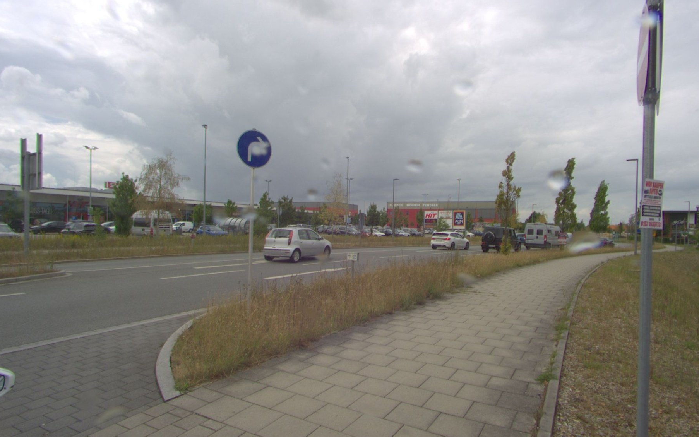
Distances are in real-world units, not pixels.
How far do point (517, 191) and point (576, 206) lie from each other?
12.8 m

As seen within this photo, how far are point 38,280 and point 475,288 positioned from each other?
11.1 metres

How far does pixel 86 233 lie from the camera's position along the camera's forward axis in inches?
933

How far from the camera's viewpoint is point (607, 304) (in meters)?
7.77

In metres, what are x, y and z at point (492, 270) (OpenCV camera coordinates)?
(5.19, 1.82, 13.74)

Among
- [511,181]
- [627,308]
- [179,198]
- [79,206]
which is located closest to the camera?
[627,308]

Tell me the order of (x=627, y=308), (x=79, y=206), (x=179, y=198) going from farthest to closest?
(x=79, y=206) > (x=179, y=198) > (x=627, y=308)

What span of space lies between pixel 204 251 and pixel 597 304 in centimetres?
1795

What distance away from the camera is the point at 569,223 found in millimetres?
29739

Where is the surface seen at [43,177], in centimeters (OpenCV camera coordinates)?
(-1182, -150, 1476)

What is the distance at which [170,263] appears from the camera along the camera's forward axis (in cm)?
1501

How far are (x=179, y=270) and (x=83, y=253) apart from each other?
254 inches

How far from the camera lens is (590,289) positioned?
9800 millimetres

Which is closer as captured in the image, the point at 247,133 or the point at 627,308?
the point at 247,133

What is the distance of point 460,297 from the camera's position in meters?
8.65

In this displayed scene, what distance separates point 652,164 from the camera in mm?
2417

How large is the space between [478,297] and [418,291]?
5.17ft

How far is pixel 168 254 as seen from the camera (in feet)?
60.1

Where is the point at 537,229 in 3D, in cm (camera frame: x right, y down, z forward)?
(1747, 101, 3527)

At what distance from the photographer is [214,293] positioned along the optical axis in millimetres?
8882

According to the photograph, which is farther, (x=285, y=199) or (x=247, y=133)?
(x=285, y=199)

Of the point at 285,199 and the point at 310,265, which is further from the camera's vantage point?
the point at 285,199

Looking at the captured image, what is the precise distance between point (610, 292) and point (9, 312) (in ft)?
41.6
